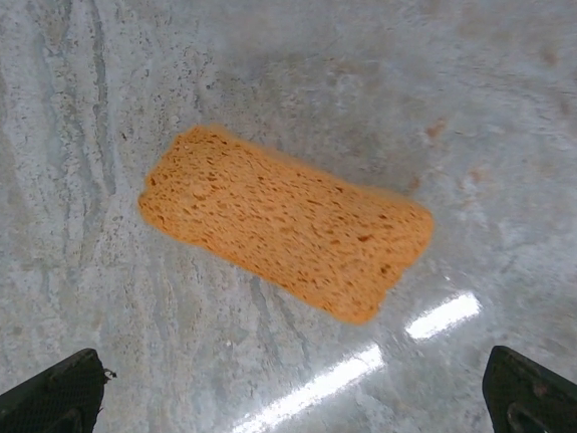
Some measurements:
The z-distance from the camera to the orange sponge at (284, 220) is 158 millimetres.
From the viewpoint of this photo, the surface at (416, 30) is 173 millimetres away.
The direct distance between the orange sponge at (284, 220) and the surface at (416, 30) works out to 103 millimetres.
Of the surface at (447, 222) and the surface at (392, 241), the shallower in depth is the surface at (392, 241).
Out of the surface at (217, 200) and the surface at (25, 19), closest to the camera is the surface at (217, 200).
